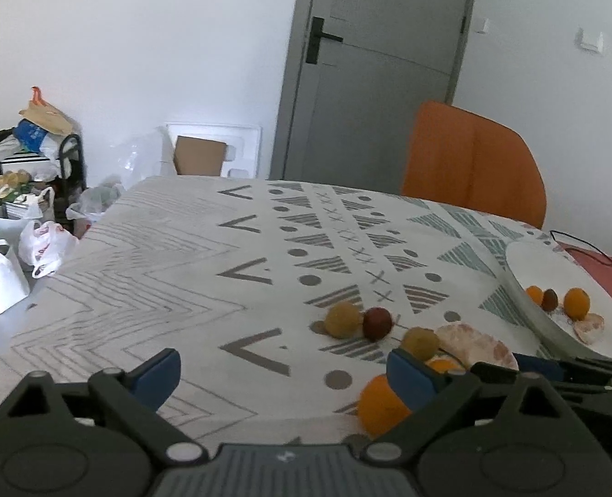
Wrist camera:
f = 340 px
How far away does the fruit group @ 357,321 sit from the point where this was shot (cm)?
24.6 centimeters.
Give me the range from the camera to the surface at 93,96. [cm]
133.9 centimeters.
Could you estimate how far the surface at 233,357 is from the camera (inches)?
8.2 inches.
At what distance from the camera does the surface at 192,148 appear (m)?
1.544 meters.
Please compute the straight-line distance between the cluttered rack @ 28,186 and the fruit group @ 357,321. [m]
1.723 meters.
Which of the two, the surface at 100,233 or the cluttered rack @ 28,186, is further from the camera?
The cluttered rack @ 28,186.
